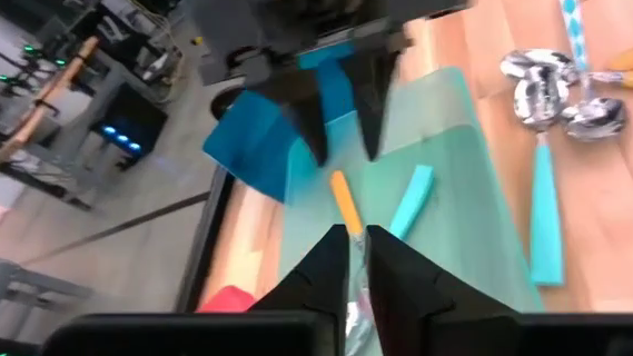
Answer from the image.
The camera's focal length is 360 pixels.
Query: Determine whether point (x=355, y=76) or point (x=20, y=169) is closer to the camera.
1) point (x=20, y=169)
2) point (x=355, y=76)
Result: 2)
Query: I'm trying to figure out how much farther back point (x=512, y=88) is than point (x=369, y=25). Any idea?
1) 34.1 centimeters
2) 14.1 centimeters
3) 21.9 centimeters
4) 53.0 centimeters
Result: 2)
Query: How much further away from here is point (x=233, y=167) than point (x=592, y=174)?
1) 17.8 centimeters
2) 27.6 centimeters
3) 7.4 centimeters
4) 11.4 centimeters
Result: 2)
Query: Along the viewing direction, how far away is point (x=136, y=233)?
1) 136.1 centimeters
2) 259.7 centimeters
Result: 2)
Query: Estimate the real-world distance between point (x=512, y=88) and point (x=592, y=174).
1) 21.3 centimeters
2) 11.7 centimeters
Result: 2)
